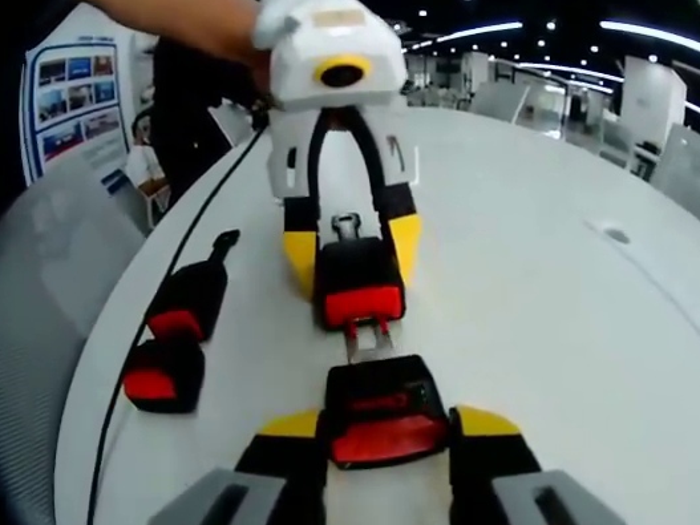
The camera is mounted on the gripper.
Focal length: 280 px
From the lens, the point at <504, 386> is about 12.1 centimetres away.
The distance between the lens and the point at <427, 507> is 8.0 centimetres.
From the viewpoint of this photo, the point at <460, 152> is 50.7 centimetres away.
The offset in depth of the point at <241, 134> relative to the point at <516, 227> is 87.4 centimetres.
